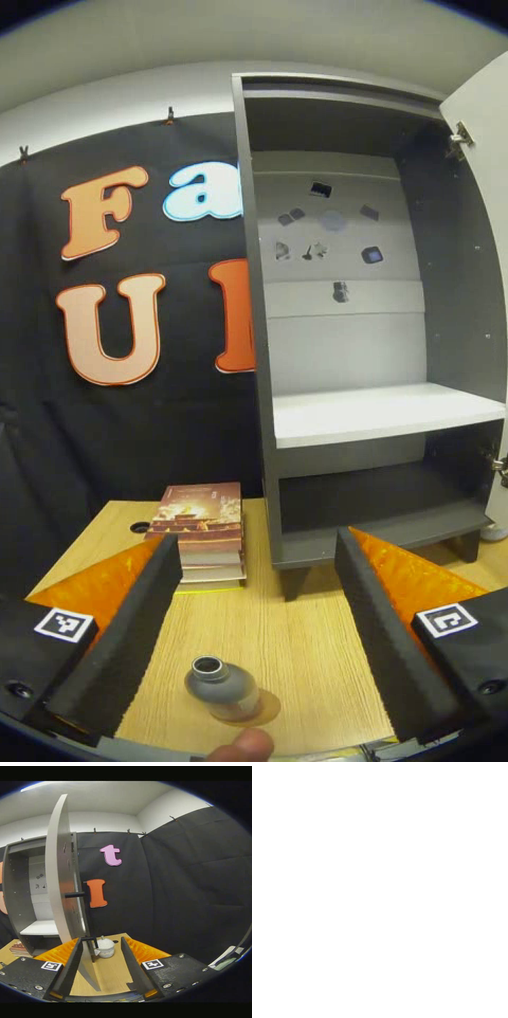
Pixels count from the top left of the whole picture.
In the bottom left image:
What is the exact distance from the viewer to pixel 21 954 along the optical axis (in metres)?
0.448

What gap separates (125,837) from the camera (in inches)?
49.64

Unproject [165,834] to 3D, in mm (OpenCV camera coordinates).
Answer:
(480, -720, 1089)

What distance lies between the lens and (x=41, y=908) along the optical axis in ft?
2.361

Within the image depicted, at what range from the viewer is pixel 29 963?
48 mm

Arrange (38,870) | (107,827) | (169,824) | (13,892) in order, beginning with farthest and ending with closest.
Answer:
(107,827), (169,824), (38,870), (13,892)

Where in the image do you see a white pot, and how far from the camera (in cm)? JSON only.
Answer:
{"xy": [106, 948], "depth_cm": 65.2}

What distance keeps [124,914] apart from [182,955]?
1.125 metres

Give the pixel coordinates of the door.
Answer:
(61, 869)

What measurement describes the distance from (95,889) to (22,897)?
0.671 metres

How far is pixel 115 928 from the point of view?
1.147m

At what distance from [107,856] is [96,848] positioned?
15.7cm

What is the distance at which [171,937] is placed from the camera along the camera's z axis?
1.142 metres

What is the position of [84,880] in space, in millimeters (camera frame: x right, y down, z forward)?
(-403, -126, 1054)

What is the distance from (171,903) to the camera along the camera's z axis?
3.775ft

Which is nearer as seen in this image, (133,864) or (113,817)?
(133,864)

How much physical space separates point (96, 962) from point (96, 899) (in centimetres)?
65.5

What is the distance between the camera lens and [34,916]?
0.673 m

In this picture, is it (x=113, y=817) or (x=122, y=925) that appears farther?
(x=113, y=817)
